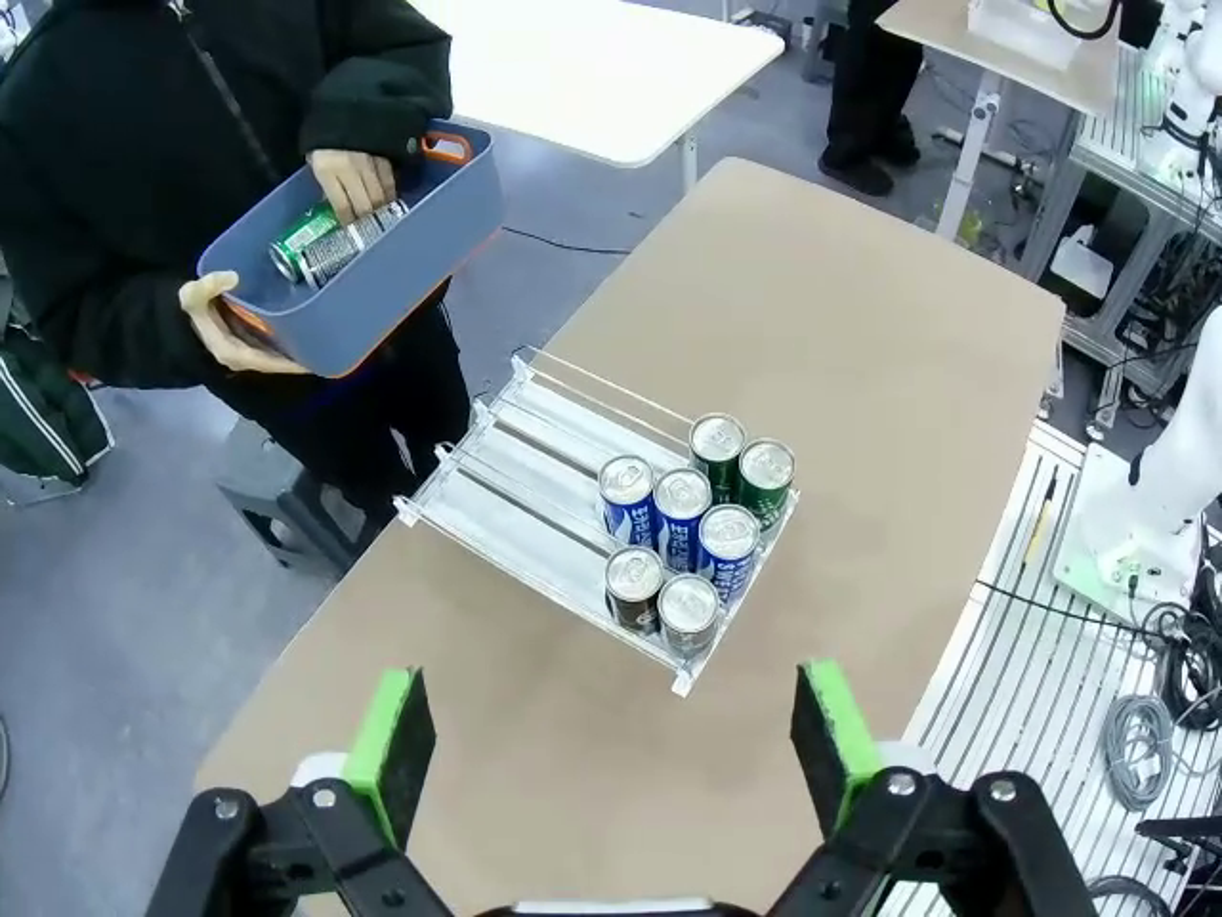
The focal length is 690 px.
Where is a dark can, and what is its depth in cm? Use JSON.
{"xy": [634, 568], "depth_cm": 58.9}
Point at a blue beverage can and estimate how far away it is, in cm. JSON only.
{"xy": [625, 478], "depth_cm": 61.5}
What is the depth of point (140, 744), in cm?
147.6
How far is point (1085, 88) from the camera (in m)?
1.170
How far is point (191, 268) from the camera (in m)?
0.623
